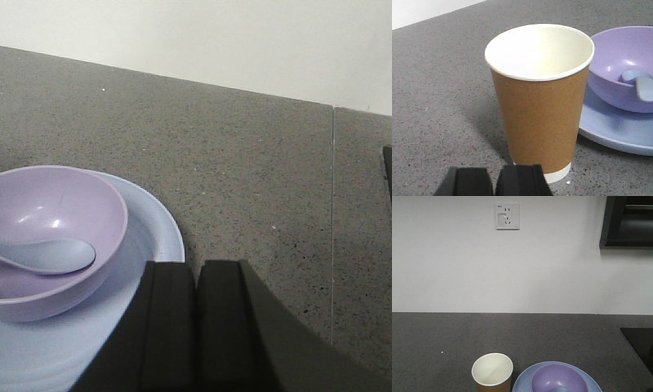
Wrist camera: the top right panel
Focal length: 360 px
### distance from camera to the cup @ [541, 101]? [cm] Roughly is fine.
28

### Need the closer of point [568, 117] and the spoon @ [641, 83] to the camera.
point [568, 117]

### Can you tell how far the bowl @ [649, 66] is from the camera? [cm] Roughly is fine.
47

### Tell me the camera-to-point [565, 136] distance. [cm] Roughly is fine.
31

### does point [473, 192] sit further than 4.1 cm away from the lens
Yep

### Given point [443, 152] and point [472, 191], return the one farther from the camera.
point [443, 152]

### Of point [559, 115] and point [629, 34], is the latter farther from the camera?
Yep

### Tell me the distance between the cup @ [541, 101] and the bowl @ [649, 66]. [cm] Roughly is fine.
24

